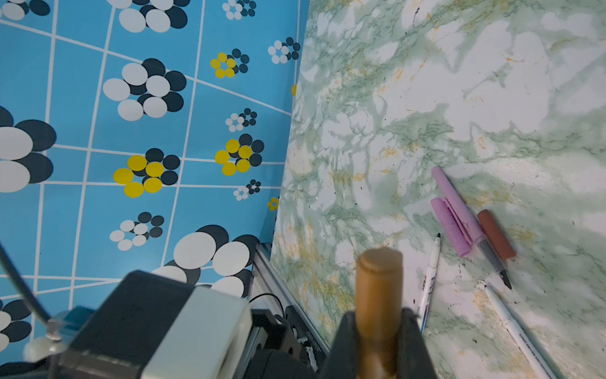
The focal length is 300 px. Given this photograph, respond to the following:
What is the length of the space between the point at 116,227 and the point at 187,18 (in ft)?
1.258

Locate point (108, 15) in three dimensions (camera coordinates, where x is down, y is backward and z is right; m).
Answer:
(-0.270, -0.549, -0.308)

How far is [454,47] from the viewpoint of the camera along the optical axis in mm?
272

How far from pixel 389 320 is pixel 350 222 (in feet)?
1.162

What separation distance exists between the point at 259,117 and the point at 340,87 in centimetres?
27.1

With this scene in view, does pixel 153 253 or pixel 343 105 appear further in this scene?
pixel 153 253

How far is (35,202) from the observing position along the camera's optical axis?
0.596 m

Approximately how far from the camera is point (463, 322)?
265mm

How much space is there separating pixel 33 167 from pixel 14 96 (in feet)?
0.336

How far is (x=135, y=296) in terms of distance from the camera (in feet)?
0.409

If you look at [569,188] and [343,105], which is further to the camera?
[343,105]

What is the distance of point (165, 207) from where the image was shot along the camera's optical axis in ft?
2.211

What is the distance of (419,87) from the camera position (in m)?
0.315

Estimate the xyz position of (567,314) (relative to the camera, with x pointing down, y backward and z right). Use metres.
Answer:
(0.085, -0.188, 0.186)

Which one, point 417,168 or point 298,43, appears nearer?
point 417,168

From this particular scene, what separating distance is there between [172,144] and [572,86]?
63.7 cm

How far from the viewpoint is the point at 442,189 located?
0.902ft

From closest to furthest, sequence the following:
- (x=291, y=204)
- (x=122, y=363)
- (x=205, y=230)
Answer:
(x=122, y=363), (x=291, y=204), (x=205, y=230)

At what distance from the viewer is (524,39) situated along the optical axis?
208 mm

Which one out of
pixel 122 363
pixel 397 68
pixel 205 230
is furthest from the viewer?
pixel 205 230

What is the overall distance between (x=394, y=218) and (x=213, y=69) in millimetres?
473

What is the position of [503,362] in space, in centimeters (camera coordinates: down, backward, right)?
(13.3, -23.1, 16.3)

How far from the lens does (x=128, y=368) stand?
4.34 inches
